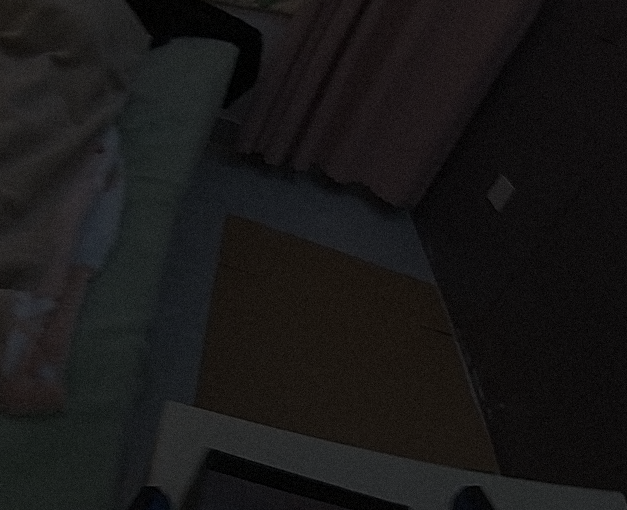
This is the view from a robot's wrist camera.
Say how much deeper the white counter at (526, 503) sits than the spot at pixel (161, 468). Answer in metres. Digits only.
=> 0.088
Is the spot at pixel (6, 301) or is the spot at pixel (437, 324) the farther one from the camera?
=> spot at pixel (437, 324)
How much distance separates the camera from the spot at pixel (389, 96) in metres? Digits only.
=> 1.541
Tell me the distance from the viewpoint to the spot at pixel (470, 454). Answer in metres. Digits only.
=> 0.979
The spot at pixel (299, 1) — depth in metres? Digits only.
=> 1.437
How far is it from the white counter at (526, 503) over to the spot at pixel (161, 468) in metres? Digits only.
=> 0.279
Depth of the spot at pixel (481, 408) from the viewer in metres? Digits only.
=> 1.123
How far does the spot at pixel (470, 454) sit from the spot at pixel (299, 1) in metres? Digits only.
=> 1.404
